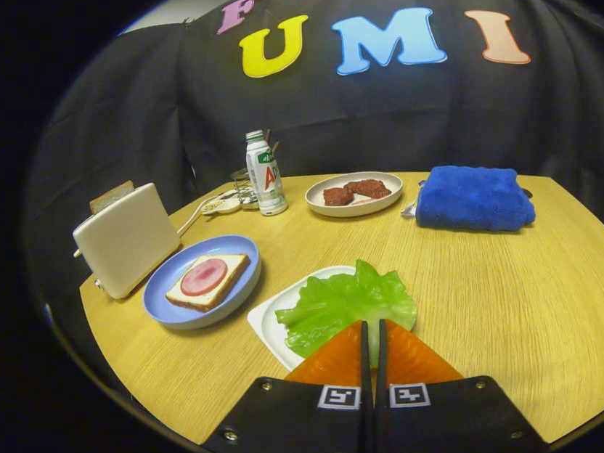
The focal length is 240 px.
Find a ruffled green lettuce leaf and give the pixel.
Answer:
(343, 303)

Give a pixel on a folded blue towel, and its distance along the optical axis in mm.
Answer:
(474, 197), 281 mm

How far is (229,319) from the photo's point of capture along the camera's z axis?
0.264m

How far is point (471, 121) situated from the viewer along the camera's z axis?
498 millimetres

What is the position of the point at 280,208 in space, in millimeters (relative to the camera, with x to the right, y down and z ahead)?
(-51, -46, 546)

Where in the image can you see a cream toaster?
(122, 239)

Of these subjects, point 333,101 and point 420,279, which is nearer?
point 420,279

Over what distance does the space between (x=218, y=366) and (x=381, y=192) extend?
0.459 meters

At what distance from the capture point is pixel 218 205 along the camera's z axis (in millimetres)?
661

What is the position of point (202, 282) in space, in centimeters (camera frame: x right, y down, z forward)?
(-14.5, 8.5, 30.7)

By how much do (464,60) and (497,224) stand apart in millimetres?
604

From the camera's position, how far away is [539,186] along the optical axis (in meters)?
0.331

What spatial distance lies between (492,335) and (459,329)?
1.29 inches

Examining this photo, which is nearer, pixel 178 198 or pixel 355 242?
pixel 355 242

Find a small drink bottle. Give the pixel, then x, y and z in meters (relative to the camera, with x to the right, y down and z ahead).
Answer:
(266, 173), at (-0.080, -0.127, 0.499)

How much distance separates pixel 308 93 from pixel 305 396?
2.842 ft

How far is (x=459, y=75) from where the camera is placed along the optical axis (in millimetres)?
438

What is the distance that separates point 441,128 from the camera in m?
0.557

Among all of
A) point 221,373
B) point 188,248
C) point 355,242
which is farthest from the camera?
point 188,248

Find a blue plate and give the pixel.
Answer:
(162, 307)

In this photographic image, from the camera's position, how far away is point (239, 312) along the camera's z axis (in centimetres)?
27.1

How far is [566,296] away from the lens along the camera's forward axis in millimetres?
116

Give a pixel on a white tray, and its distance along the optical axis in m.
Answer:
(266, 320), 0.231 m
